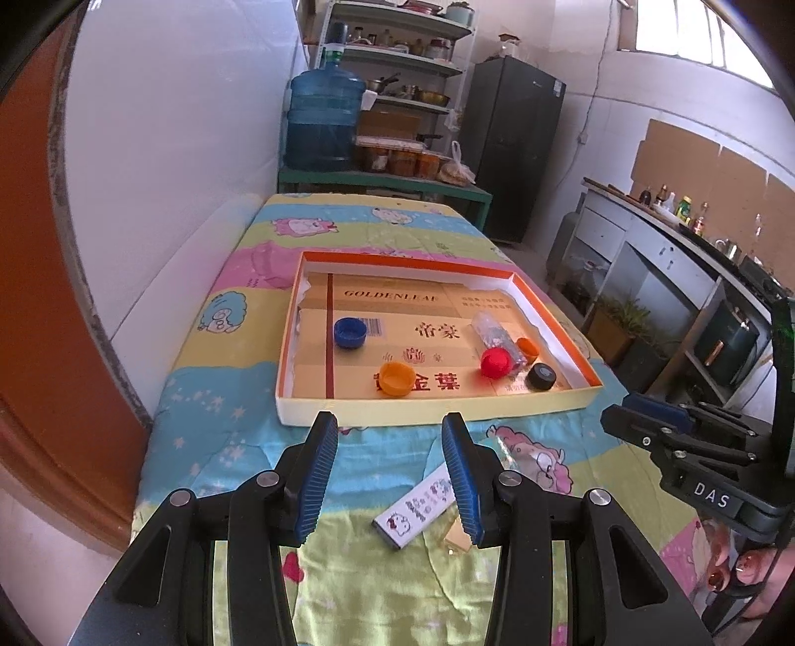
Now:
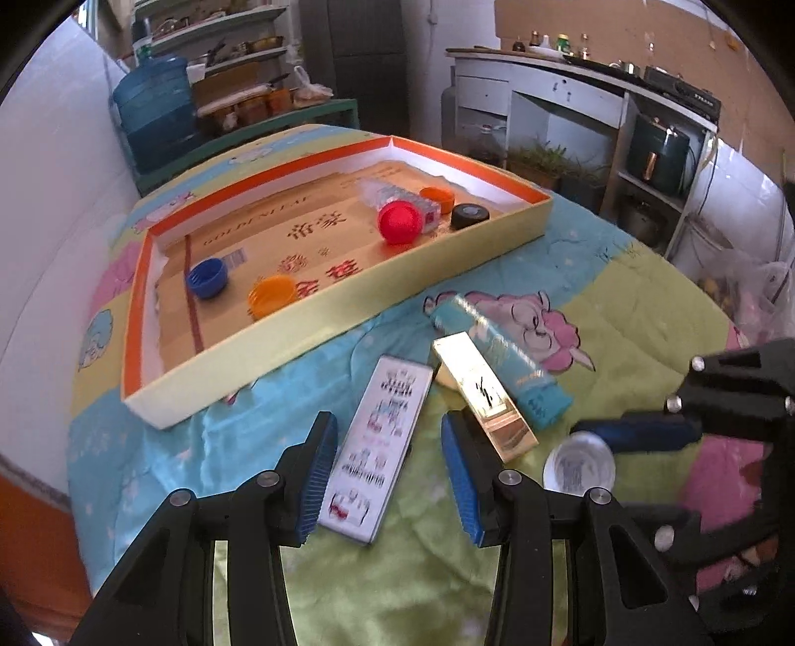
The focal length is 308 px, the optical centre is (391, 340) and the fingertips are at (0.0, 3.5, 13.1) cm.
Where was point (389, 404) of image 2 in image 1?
[447, 483]
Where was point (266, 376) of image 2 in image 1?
[375, 428]
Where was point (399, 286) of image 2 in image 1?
[480, 412]
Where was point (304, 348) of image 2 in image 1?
[406, 423]
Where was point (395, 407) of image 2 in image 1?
[449, 486]
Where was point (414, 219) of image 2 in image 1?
[506, 365]
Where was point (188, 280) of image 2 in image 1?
[332, 324]
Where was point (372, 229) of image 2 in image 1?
[475, 357]
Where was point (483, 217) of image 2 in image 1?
[551, 381]
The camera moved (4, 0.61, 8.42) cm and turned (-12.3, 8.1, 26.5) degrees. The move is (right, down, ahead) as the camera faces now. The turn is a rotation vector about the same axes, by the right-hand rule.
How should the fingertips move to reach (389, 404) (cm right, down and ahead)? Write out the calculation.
Same point in image 1: (447, 483)
Lens distortion: too large to triangulate
Estimated depth ≈ 12.3 cm
Right of the camera = (x - centre x) · depth / focal length = (389 - 391) · 12.3 / 308 = -0.1 cm
Down from the camera = (y - centre y) · depth / focal length = (404 - 340) · 12.3 / 308 = 2.6 cm
Offset = (right, down, depth) - fingertips = (-0.1, 2.6, 12.3) - (0.0, 3.5, 13.1) = (-0.1, -0.9, -0.8) cm
Between the fingers? maybe
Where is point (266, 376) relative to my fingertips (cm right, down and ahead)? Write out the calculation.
Same point in image 1: (375, 428)
Lens distortion: too large to triangulate
Estimated depth ≈ 14.6 cm
Right of the camera ≈ -6.3 cm
Down from the camera ≈ 1.8 cm
Offset = (right, down, depth) - fingertips = (-6.3, 1.8, 14.6) - (0.0, 3.5, 13.1) = (-6.3, -1.7, 1.5) cm
Between the fingers? no
